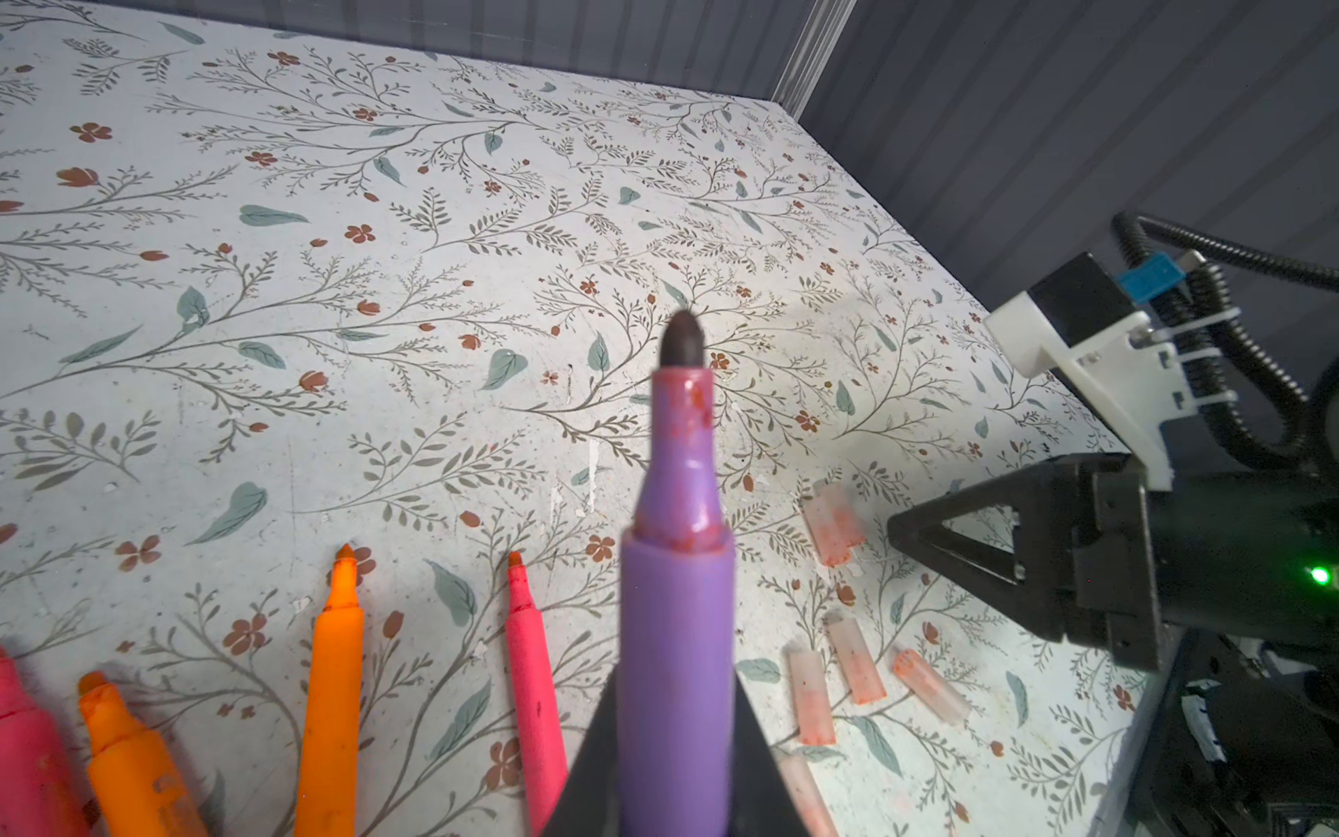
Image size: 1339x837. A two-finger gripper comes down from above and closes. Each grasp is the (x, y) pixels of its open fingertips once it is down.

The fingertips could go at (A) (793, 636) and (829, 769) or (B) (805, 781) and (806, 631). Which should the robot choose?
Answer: A

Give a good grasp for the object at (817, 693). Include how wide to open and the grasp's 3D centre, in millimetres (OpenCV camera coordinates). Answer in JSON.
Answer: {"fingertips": [[773, 699], [835, 700]], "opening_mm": 35, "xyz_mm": [64, 125, 224]}

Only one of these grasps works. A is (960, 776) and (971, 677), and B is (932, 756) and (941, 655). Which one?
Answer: B

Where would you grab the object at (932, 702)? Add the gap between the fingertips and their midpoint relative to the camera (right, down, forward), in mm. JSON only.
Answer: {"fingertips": [[916, 722], [932, 662]], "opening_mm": 35, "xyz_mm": [135, 135, 249]}

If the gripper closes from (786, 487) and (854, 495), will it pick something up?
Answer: No

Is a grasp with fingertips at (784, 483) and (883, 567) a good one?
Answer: Yes

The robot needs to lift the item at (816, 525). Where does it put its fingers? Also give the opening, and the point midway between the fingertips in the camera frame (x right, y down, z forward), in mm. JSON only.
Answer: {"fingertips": [[796, 522], [865, 525]], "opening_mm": 52, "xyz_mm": [99, 61, 289]}

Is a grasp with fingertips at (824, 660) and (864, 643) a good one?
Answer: Yes

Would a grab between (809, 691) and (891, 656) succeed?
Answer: No

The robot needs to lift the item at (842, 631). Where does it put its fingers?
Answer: [[818, 613], [882, 719]]

